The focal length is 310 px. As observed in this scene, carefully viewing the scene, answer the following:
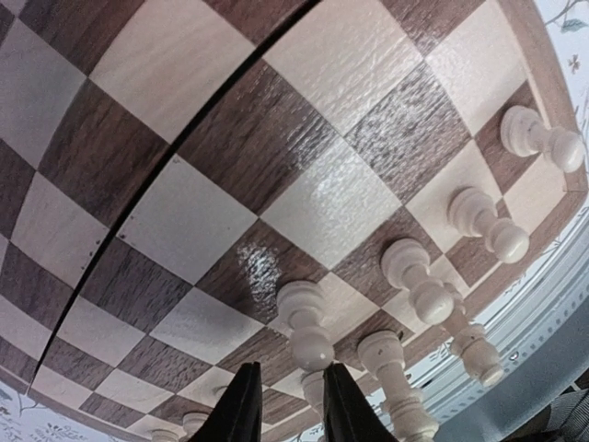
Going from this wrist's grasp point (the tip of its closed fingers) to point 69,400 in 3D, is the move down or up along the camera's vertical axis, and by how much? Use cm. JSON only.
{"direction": "down", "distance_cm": 4.4}

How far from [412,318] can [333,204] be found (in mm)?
66

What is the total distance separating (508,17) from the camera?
65 mm

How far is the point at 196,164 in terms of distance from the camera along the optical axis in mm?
74

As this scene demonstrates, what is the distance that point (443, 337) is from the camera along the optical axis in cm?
13.0

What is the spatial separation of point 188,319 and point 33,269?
0.057 meters

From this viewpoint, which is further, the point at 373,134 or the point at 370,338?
the point at 370,338

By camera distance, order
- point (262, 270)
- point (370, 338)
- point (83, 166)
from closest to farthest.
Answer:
point (83, 166) → point (262, 270) → point (370, 338)

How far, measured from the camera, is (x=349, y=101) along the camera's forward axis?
0.073 m

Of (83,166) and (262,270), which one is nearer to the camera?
(83,166)

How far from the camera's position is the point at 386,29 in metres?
0.065

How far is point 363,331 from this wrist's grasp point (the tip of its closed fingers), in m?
0.035

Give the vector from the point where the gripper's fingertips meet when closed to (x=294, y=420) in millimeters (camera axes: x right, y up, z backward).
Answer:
(1, -58, -51)

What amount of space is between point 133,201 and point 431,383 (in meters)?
0.234

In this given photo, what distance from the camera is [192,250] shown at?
3.35 inches

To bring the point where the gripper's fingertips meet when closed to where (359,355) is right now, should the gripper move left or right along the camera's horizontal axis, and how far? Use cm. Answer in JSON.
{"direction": "right", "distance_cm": 2.7}

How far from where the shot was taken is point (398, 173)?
8.4cm

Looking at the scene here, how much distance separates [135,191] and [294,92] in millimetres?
47

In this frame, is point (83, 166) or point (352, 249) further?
point (352, 249)

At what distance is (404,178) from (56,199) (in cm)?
9.9

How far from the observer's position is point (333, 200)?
0.279 ft

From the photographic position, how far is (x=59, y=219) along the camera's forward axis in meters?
0.074

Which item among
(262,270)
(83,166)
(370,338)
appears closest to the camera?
(83,166)

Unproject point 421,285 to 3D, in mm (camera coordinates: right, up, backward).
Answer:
(36, -19, -80)

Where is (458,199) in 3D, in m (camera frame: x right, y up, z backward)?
(0.053, 0.005, -0.090)

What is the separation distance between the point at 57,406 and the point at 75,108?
0.536 feet

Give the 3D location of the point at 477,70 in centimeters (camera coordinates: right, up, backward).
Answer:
(5.3, 4.2, -7.2)
